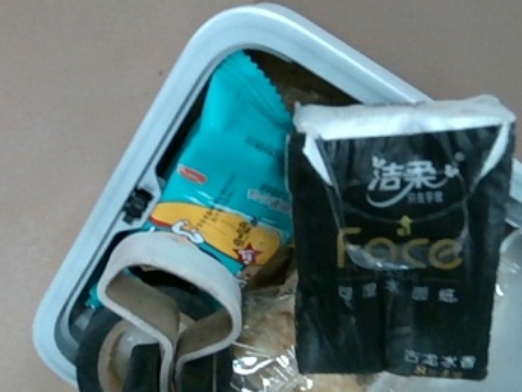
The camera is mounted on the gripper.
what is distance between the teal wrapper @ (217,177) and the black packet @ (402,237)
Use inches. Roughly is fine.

2 in

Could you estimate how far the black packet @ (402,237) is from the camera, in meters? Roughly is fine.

0.14 m

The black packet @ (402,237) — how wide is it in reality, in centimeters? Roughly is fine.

5 cm

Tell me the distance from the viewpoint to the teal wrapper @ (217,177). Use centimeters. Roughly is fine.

17 cm

